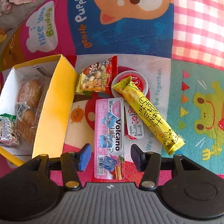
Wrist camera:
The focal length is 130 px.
> Camera distance of the spot at (79,149), in cm?
21.3
> The spot at (134,9) is how far from the camera, in cm?
16.3
> How far is the yellow cheese stick @ (148,113) away from the red-lidded cup @ (140,82), in cm?
5.9
> i need the depth for the yellow cheese stick @ (148,113)
Measure in cm.
17.5
> How far into the scene is the red-lidded cup @ (140,82), counting from the camera, in cm?
20.6
> distance from camera to the spot at (194,169), in cm?
6.4
